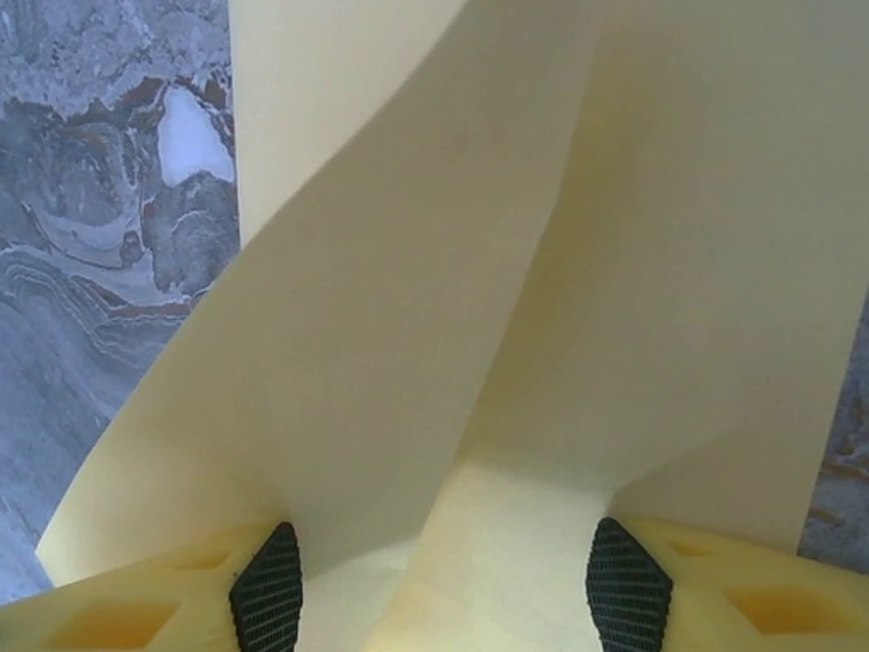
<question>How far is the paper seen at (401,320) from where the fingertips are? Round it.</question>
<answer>My estimate: 0.03 meters.</answer>
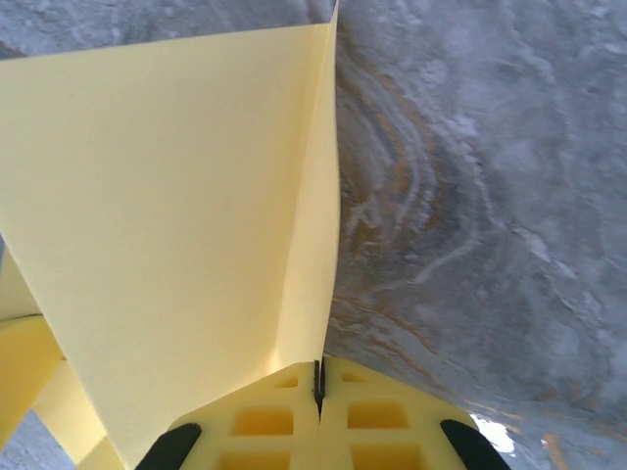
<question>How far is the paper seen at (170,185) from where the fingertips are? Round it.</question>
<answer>My estimate: 0.07 meters.</answer>
